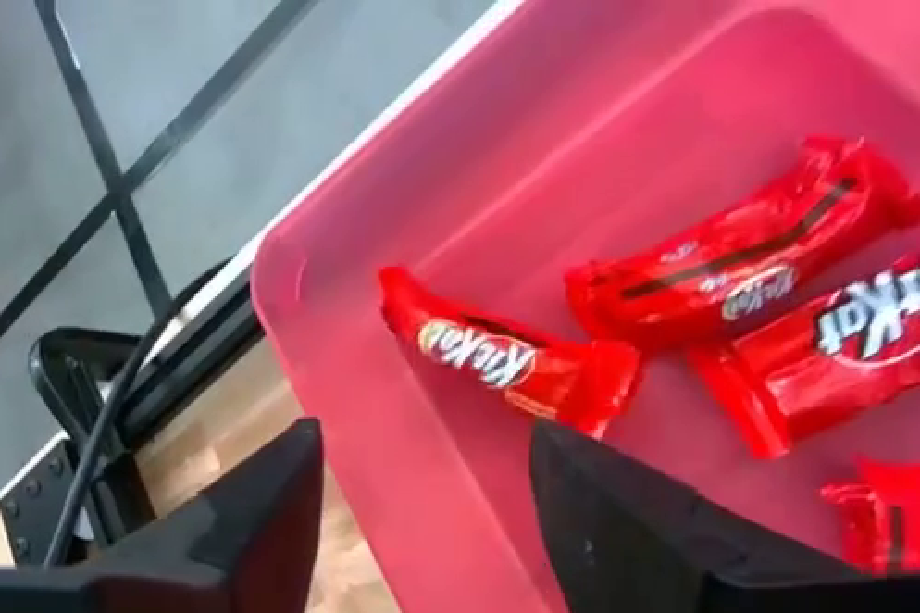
Depth-wise, along the approach, the red-wrapped candy near [567, 380] lies in front of the fingers by two inches.
The Euclidean distance from the gripper fingertips to the half-hidden red candy near [869, 341] is five inches.
Measured against the claw, the red-wrapped candy near [567, 380] lies right.
